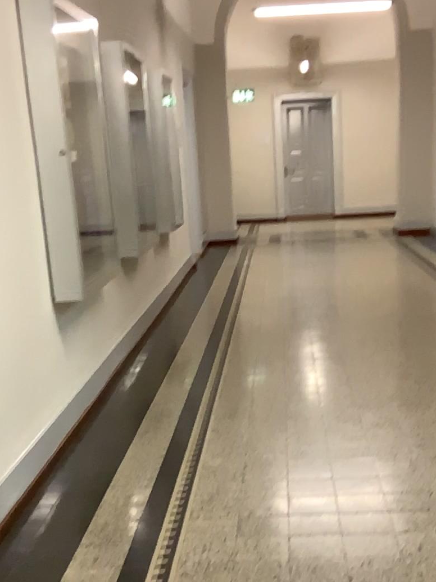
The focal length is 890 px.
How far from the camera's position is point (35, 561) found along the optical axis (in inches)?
128

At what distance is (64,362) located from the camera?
4659 mm

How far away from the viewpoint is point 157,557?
3207 millimetres

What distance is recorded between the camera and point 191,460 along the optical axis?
14.0 feet

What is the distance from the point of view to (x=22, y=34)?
4.27m

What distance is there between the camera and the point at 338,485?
3794 mm

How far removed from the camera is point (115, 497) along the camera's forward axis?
382 cm

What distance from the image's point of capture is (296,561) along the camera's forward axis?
3094 millimetres
